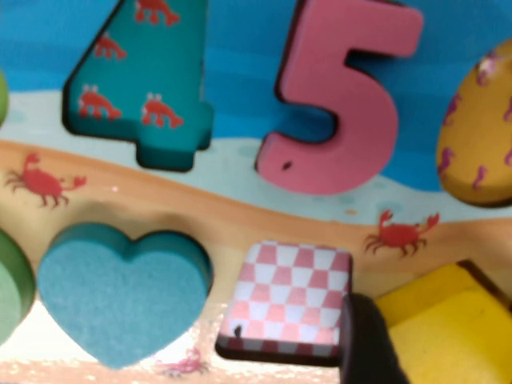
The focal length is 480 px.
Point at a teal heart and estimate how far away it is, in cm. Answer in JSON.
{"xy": [121, 292], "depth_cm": 10.8}
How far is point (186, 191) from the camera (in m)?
0.11
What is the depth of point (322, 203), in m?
0.11
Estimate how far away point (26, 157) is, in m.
0.10
